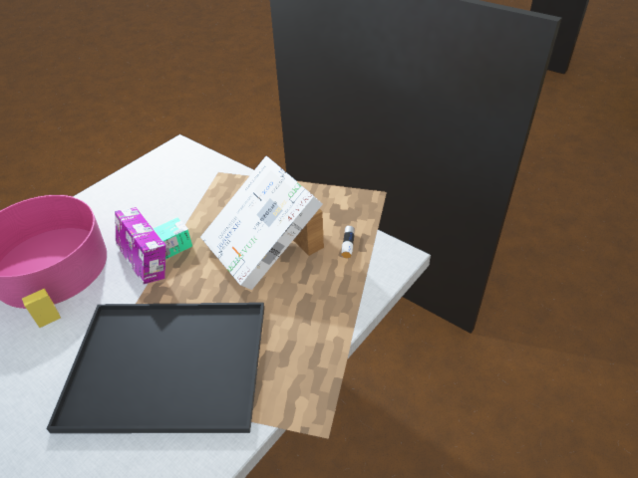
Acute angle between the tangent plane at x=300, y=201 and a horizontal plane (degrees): 36
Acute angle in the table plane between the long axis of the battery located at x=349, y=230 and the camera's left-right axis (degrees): 82
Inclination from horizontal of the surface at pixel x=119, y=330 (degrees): 0
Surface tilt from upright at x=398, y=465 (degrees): 90
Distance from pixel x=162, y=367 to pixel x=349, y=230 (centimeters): 38.5
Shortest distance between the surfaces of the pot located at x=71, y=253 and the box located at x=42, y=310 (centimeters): 1.4
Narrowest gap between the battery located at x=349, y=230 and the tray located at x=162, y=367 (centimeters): 16.3
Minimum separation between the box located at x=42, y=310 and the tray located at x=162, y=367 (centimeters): 5.7
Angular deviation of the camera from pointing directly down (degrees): 46
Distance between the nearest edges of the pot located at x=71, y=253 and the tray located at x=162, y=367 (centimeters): 5.7
